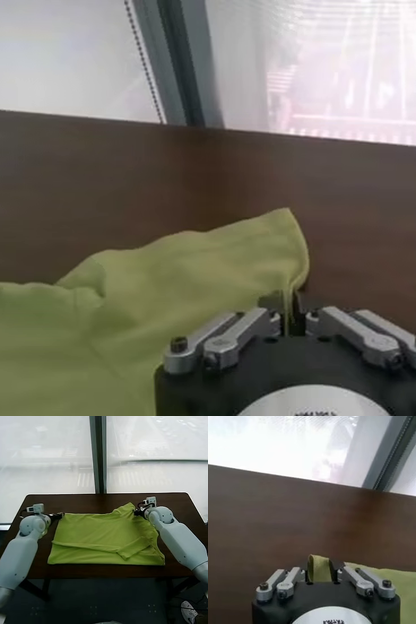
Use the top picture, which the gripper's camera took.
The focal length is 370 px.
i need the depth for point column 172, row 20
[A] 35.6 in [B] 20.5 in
[B] 20.5 in
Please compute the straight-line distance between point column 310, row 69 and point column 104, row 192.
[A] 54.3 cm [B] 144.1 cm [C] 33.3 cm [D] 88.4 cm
[C] 33.3 cm
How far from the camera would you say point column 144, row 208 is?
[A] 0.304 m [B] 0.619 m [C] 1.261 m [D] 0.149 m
[A] 0.304 m
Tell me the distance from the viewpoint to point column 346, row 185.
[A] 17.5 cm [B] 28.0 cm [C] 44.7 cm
[B] 28.0 cm
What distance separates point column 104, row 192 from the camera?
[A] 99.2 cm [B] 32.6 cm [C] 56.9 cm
[B] 32.6 cm
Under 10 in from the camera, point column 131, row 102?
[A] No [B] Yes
[A] No
